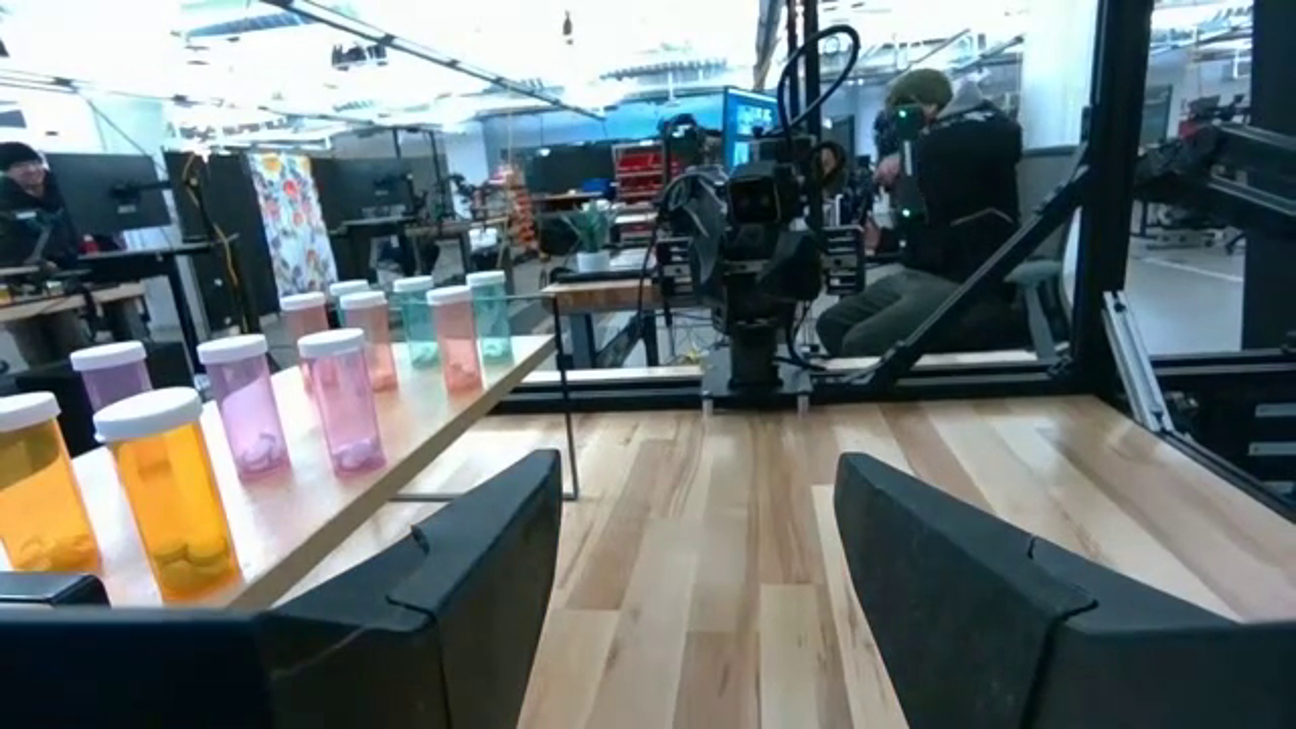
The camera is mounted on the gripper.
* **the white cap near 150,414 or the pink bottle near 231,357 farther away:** the pink bottle
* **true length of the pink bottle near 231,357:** 6 cm
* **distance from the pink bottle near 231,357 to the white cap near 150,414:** 9 cm
